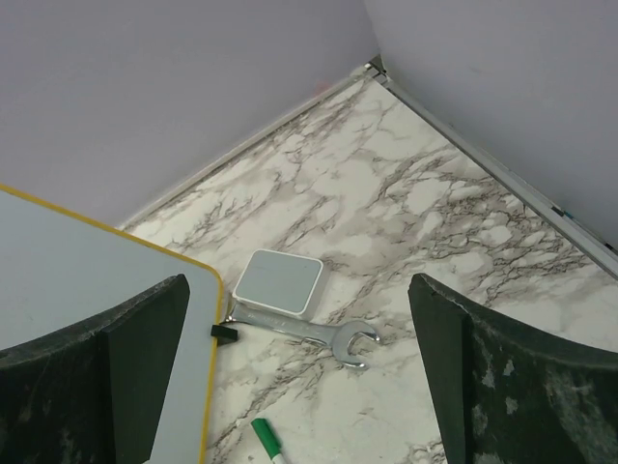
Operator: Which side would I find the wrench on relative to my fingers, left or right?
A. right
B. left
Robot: A
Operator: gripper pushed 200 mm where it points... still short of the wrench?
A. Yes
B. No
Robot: B
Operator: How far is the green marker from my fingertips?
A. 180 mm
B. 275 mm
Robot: B
